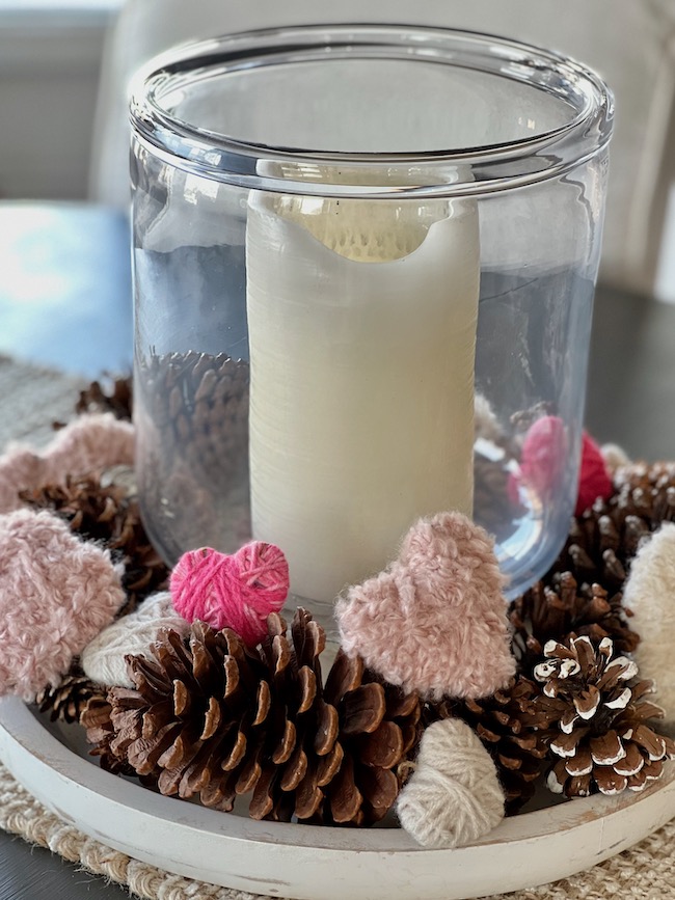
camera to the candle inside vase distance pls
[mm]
approx. 540 mm
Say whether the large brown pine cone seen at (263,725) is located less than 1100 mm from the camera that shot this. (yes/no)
yes
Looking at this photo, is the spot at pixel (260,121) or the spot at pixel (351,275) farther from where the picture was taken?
the spot at pixel (260,121)
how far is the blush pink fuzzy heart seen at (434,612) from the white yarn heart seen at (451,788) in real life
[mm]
approx. 56 mm
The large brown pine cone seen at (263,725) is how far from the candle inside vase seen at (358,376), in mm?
approx. 119 mm
